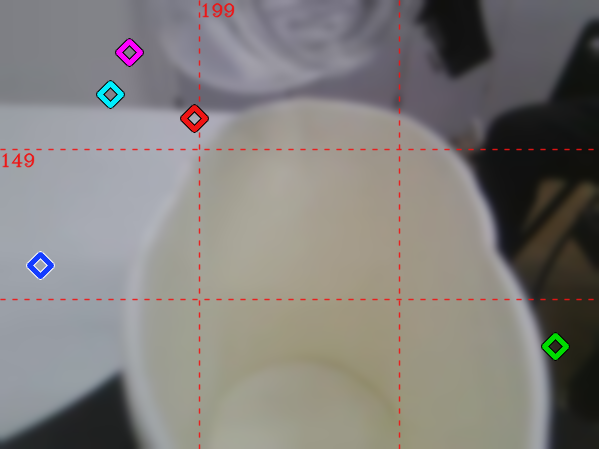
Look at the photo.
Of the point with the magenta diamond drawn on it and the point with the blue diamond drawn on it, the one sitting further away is the point with the magenta diamond drawn on it.
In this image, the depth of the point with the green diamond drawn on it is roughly 1.206 metres.
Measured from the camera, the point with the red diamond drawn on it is 0.512 metres away.
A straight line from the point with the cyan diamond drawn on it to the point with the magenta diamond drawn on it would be 0.142 metres long.
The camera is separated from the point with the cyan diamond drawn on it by 1.117 metres.
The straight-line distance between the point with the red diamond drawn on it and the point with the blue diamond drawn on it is 0.249 metres.
